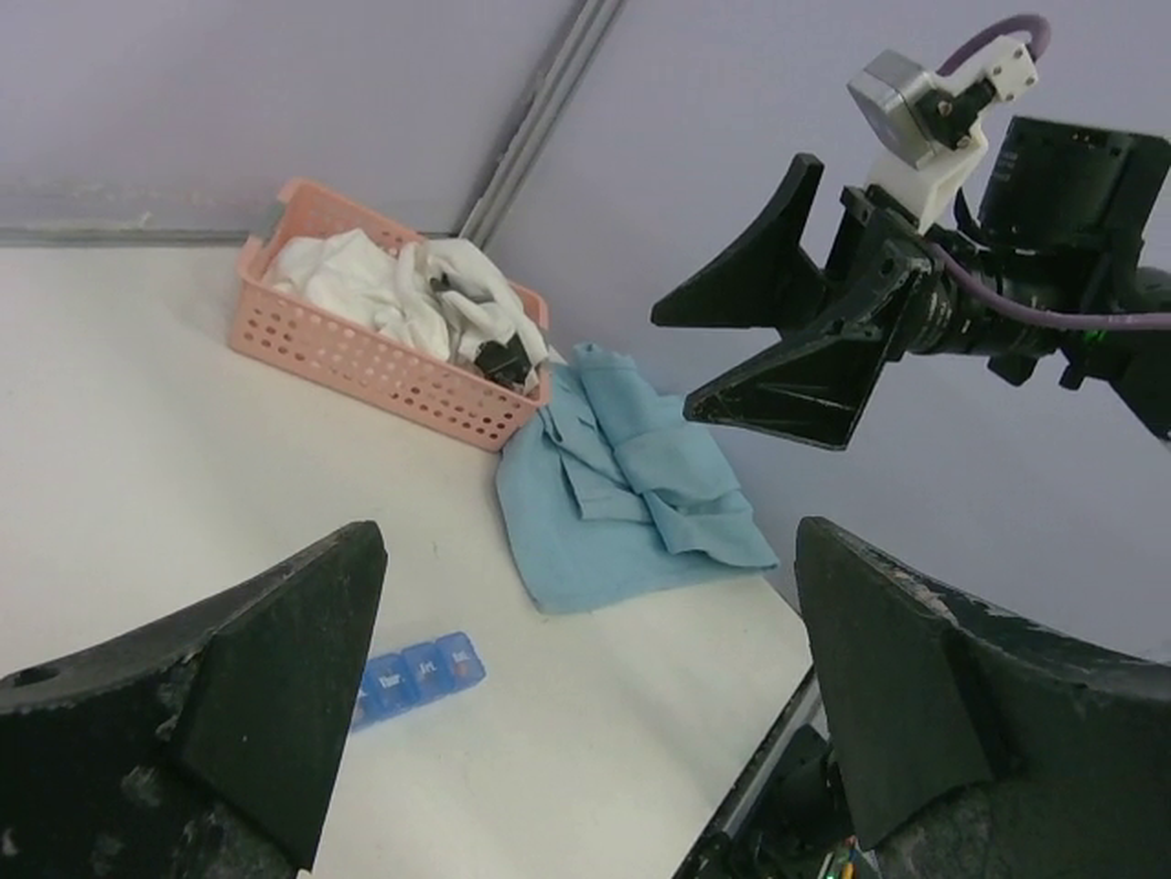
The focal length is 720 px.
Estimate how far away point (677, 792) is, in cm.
56.8
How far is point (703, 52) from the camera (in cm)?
80.7
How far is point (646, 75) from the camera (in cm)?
85.0
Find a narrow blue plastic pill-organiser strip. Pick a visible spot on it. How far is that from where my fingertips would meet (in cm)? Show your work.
Where the fingertips would meet: at (585, 530), depth ≈ 14.9 cm
Narrow blue plastic pill-organiser strip: at (416, 676), depth ≈ 48.4 cm
Ahead = object depth - fingertip depth = 48.4 - 14.9 = 33.5 cm
Right of the fingertips ≈ -12.0 cm
Down from the fingertips ≈ 14.3 cm
Total distance = sqrt(ahead^2 + right^2 + down^2) = sqrt(33.5^2 + (-12.0)^2 + 14.3^2) = 38.4 cm
